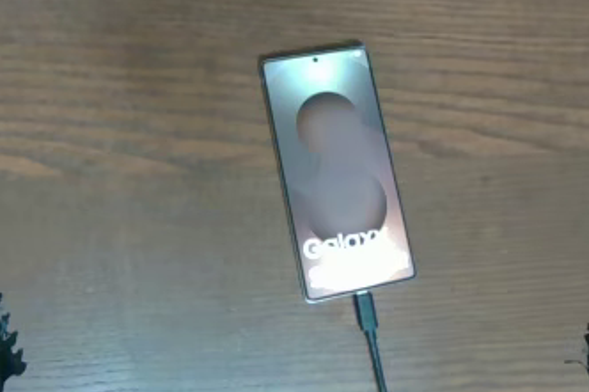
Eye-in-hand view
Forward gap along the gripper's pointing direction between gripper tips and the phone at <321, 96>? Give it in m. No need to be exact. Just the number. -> 0.29
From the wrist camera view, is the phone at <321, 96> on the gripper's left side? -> No.
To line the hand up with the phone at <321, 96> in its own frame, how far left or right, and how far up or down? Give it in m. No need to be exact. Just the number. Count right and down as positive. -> (0.02, 0.08)
